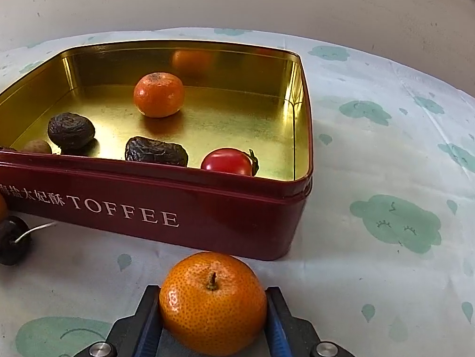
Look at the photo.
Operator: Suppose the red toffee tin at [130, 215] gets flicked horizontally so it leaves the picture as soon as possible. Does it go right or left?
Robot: Left.
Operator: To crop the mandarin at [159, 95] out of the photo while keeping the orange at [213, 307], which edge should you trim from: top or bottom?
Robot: Top.
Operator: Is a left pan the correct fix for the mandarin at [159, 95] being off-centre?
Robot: Yes.
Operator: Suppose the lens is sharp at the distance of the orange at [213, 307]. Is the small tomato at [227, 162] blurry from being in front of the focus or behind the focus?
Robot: Behind the focus.
